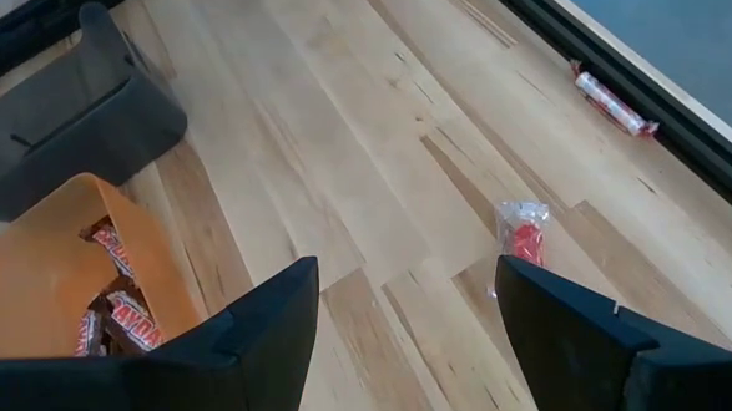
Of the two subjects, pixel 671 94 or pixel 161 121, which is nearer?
pixel 671 94

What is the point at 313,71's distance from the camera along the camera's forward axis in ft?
1.30

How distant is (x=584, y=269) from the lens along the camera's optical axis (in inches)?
10.72

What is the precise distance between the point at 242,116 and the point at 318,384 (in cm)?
25.6

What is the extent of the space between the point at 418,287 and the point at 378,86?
0.19 m

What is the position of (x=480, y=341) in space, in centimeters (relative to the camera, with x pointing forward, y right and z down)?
(27.2, 7.8, 9.3)

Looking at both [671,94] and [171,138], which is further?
[171,138]

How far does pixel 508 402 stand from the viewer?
25.5 centimetres

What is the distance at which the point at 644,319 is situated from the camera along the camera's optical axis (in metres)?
0.07

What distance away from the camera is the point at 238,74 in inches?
16.57

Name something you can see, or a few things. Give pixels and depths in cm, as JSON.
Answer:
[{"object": "small red-wrapped candy", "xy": [521, 239], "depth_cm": 28.6}]

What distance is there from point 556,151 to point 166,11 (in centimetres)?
47.0

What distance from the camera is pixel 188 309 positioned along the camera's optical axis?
0.32m

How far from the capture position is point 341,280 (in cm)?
31.2

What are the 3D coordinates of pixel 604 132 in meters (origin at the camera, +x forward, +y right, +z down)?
(0.304, 0.183, -0.056)

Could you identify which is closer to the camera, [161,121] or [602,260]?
[602,260]

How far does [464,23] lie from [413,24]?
0.160ft

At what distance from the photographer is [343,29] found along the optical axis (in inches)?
16.11
